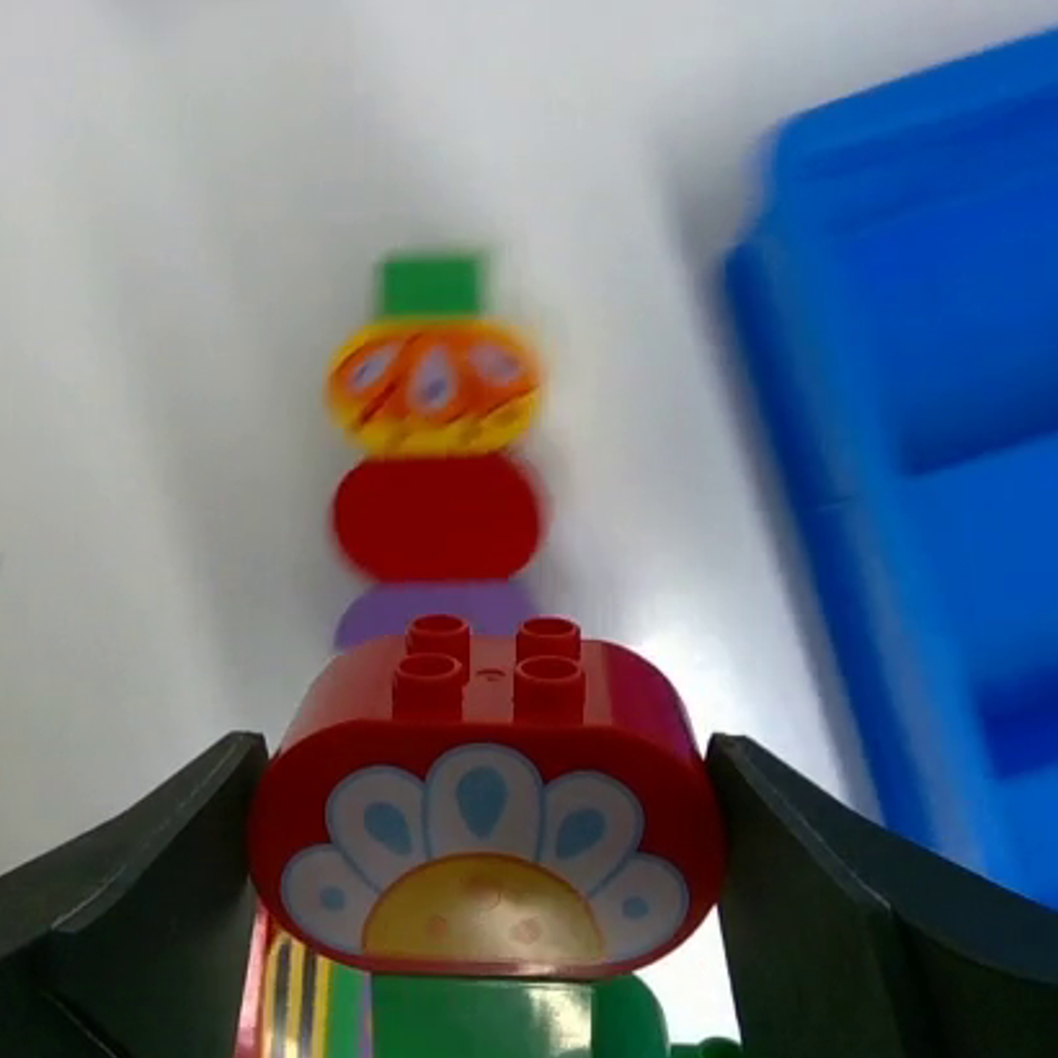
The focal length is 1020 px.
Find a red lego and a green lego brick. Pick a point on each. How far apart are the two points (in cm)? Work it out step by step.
Red lego: pixel (483, 806), depth ≈ 12.7 cm
Green lego brick: pixel (473, 1033), depth ≈ 14.1 cm
Offset in the image plane ≈ 3.5 cm
Depth offset = 14.1 - 12.7 = 1.4 cm
Total distance = sqrt(offset in the image plane^2 + depth offset^2) = sqrt(3.5^2 + 1.4^2) = 3.8 cm
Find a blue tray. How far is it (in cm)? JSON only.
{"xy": [1023, 272], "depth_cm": 31.2}
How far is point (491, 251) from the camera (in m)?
0.32
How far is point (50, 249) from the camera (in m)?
0.33
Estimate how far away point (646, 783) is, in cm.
12.5
